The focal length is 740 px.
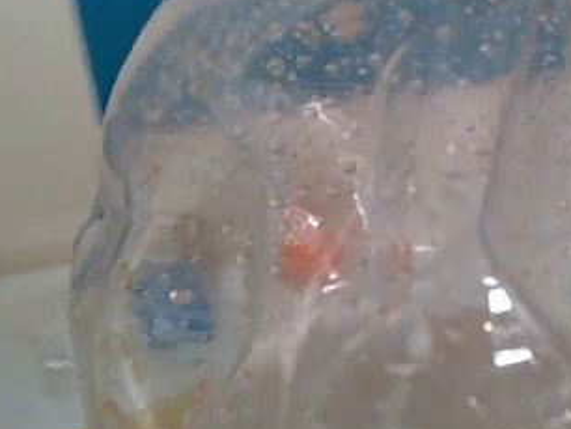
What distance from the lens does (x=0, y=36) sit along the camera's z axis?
512 millimetres

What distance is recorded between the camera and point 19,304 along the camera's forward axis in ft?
2.071

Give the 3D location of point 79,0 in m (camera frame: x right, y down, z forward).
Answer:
(-0.136, -0.143, 0.504)

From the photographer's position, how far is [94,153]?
0.600 m

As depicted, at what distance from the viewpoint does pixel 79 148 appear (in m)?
0.593

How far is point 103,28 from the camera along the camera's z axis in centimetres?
52.2

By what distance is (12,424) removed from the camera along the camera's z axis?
1.844 feet

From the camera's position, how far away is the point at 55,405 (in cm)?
57.0

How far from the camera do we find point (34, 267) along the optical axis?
0.668 metres

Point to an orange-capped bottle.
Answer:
[402, 267]

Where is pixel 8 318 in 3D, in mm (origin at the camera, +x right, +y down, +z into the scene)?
(-214, 80, 623)
